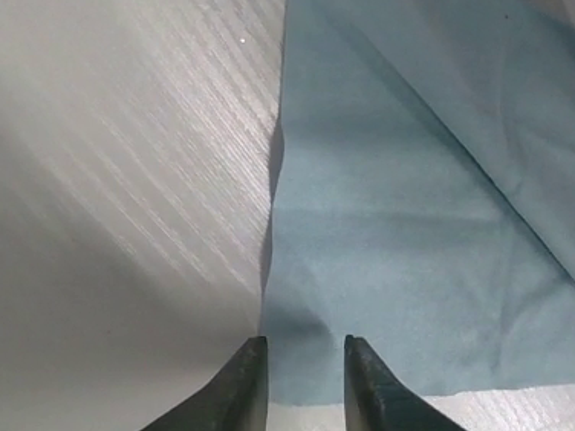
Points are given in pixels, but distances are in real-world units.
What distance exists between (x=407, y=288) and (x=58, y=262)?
0.288 ft

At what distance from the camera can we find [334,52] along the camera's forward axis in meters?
0.142

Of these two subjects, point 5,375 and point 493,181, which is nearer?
point 5,375

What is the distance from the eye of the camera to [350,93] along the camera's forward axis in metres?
0.145

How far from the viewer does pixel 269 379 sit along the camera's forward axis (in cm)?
15.2

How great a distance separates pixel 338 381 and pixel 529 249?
0.224 ft

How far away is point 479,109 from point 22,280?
118 millimetres

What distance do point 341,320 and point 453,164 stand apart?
5.0cm

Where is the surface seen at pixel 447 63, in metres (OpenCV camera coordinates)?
(0.040, -0.038, 0.152)

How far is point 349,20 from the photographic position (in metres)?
0.142

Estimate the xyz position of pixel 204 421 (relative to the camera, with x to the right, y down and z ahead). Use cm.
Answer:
(-1.3, 3.2, 9.1)

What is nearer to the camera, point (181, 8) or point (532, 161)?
point (181, 8)

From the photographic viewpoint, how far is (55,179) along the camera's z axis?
5.06 inches

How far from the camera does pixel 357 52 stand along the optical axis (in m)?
0.144

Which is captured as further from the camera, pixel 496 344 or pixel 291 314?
pixel 496 344

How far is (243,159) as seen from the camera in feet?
0.461

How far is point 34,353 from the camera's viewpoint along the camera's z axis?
133 millimetres

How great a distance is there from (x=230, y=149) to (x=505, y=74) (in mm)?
75

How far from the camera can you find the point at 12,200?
127 mm

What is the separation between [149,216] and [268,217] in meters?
0.028

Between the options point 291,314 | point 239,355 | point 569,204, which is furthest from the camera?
point 569,204

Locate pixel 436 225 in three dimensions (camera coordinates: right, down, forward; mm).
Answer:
(40, 3, 160)

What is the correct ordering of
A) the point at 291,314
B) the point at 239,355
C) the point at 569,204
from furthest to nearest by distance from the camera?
the point at 569,204
the point at 291,314
the point at 239,355
